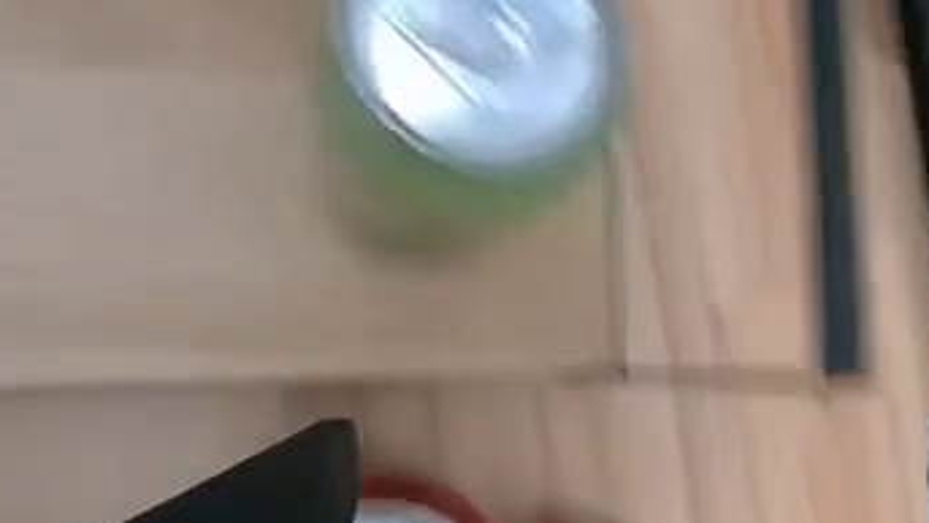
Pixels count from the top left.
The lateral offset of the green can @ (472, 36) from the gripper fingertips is 30 millimeters to the left.
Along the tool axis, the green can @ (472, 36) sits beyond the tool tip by 75 millimeters.
